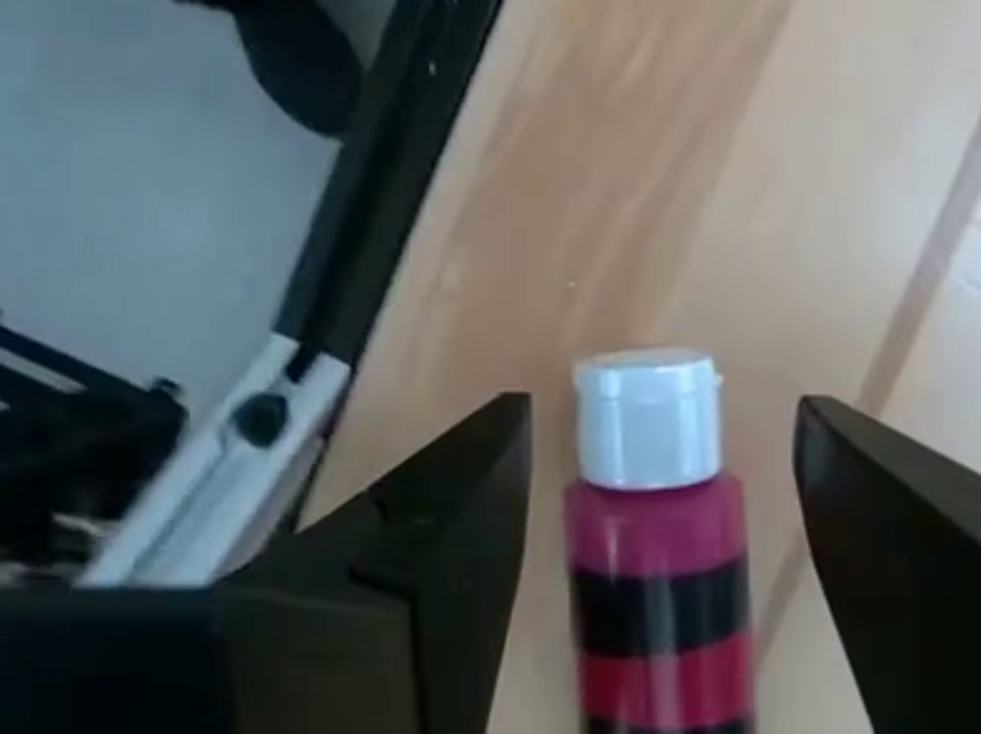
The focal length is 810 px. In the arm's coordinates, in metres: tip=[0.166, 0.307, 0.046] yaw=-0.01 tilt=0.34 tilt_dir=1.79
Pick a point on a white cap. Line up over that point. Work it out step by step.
White cap: at (647, 388)
Spot straight below the gripper: (666, 395)
Gap right in the picture ≈ -0.003 m
Gap up in the picture ≈ 0.002 m
Picture right, in the arm's axes = (cos(yaw), sin(yaw)) = (cos(-0.01), sin(-0.01)) = (1.000, -0.010)
Picture up, in the arm's axes = (-sin(yaw), cos(yaw)) = (0.010, 1.000)
Move = gap right × picture right + gap up × picture up = -0.003 × (1.000, -0.010) + 0.002 × (0.010, 1.000) = (-0.003, 0.002) m
Goal = tip + move = (0.166, 0.307) + (-0.003, 0.002) = (0.163, 0.309) m
Length of the move = √((-0.003)² + 0.002²) = 0.004 m
Lined up already (within 0.02 m)? 0.004 < 0.02, so yes
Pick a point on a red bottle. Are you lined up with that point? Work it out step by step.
Red bottle: at (652, 498)
Spot straight below the gripper: (666, 395)
Gap right in the picture ≈ -0.002 m
Gap up in the picture ≈ -0.017 m
Picture right, in the arm's axes = (cos(yaw), sin(yaw)) = (cos(-0.01), sin(-0.01)) = (1.000, -0.010)
Picture up, in the arm's axes = (-sin(yaw), cos(yaw)) = (0.010, 1.000)
Move = gap right × picture right + gap up × picture up = -0.002 × (1.000, -0.010) + (-0.017) × (0.010, 1.000) = (-0.002, -0.017) m
Goal = tip + move = (0.166, 0.307) + (-0.002, -0.017) = (0.164, 0.290) m
Length of the move = √((-0.002)² + (-0.017)²) = 0.017 m
Lined up (within 0.02 m)? 0.017 < 0.02, so yes
